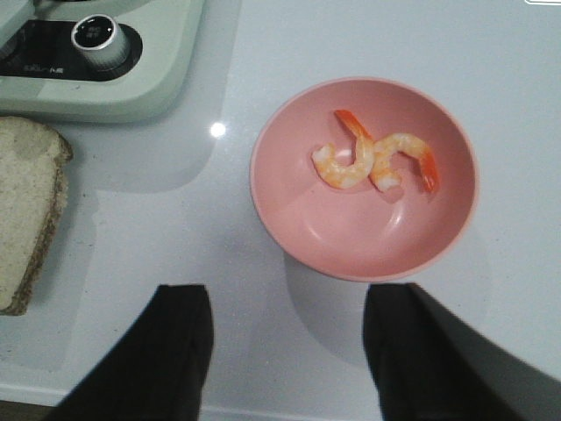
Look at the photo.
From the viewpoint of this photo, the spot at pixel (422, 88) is 34.6 centimetres away.
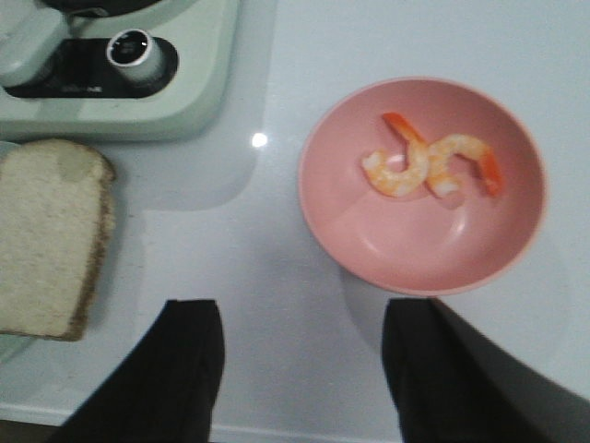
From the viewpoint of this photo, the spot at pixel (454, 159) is 29.8 centimetres away.
